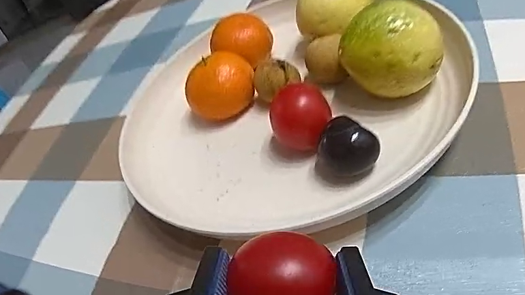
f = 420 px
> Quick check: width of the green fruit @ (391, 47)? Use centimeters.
4.8 cm
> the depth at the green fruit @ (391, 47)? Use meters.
0.182 m
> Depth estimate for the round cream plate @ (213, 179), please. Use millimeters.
218 mm
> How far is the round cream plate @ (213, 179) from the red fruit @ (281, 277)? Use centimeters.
11.3 cm
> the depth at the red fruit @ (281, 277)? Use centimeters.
11.3 cm
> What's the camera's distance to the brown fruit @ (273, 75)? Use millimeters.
226 mm
